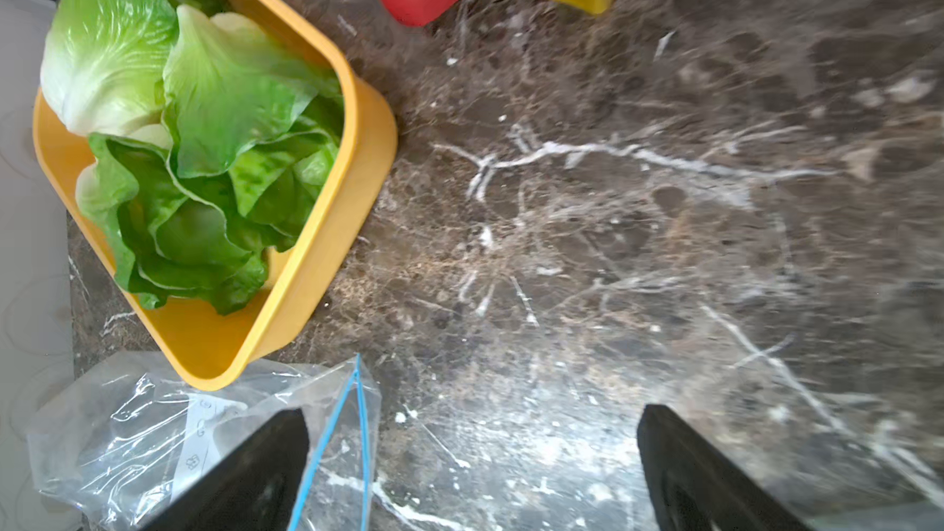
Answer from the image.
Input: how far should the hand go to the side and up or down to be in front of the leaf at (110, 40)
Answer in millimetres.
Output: 285 millimetres to the left, 82 millimetres up
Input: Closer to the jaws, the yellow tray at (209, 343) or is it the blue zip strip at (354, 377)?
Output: the blue zip strip
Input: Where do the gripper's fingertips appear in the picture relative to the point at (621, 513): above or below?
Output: above
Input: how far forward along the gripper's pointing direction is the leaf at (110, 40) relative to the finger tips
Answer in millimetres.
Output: about 243 millimetres
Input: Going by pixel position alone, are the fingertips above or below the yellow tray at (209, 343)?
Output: below
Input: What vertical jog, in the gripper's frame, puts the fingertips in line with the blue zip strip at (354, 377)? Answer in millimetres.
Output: 144 millimetres down
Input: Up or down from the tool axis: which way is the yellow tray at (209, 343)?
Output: down
